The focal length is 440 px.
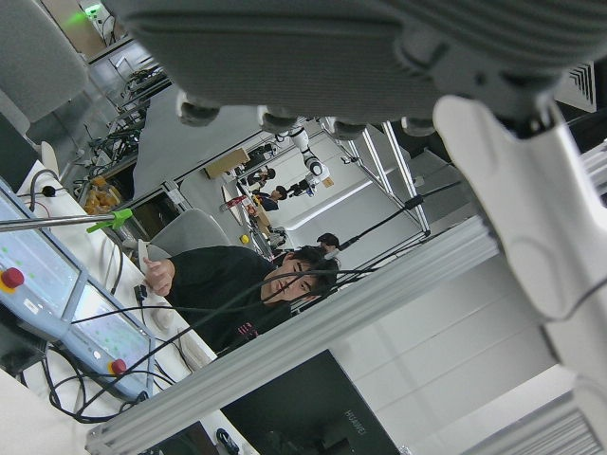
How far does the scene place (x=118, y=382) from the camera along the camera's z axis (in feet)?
2.781

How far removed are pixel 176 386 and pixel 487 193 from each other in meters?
0.639

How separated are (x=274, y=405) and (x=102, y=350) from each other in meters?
0.469

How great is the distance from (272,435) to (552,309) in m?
1.186

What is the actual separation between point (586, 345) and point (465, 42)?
0.074 meters

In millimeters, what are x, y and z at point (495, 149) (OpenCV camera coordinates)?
(38, -15, 88)

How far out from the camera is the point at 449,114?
8.9 centimetres

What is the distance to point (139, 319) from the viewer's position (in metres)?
1.129

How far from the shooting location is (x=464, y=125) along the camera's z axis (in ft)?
0.292

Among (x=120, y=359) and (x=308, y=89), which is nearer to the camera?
(x=308, y=89)

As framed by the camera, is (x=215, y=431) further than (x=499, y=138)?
Yes

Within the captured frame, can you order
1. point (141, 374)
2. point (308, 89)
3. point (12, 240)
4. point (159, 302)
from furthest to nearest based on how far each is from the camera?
point (159, 302) > point (141, 374) > point (12, 240) > point (308, 89)

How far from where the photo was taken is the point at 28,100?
141.9 cm

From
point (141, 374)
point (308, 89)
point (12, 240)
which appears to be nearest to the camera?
point (308, 89)

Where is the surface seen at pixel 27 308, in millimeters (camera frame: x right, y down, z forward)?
(-401, 120, 633)

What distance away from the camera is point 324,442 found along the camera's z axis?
1162 millimetres

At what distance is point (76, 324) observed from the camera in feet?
2.704

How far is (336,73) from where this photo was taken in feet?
0.291

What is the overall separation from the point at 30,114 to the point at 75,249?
717 mm

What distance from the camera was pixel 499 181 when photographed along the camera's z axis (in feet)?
0.298

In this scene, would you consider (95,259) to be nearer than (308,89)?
No

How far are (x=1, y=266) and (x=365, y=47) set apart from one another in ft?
2.334

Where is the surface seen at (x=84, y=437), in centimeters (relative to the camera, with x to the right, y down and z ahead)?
(-31.6, 30.5, 62.8)
